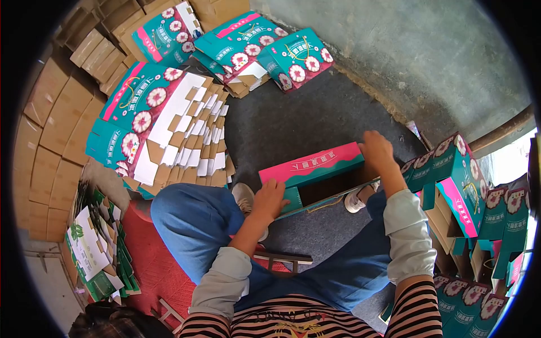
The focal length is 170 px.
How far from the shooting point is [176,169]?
0.56 m

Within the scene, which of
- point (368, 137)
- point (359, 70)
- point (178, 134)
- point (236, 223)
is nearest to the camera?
point (368, 137)

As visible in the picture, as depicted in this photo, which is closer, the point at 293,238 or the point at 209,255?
the point at 209,255

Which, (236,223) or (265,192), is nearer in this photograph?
(265,192)

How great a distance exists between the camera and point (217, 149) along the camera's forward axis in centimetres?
68.2

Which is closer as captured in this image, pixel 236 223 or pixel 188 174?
pixel 236 223

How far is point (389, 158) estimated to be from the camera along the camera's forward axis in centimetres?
32.0

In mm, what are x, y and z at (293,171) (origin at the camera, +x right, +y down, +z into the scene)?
(45, -15, 494)

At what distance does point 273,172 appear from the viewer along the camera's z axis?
1.616 feet

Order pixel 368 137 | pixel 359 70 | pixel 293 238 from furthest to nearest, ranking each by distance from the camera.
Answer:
pixel 359 70, pixel 293 238, pixel 368 137

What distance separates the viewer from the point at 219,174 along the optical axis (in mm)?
664

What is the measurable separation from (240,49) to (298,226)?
922mm

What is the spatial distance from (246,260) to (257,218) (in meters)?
0.10

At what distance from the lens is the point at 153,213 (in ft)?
0.90

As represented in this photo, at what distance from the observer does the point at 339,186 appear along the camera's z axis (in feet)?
2.48

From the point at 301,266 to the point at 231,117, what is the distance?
2.552ft

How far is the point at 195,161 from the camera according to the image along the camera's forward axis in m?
0.59

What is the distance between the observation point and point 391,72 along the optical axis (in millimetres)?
649

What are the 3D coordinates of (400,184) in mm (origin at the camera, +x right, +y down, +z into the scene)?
(251, 17, 290)

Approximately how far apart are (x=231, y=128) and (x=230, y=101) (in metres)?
0.16

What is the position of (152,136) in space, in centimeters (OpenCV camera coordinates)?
(-44.7, -14.5, 49.3)

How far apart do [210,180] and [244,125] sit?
32.8cm

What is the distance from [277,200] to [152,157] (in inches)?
18.31
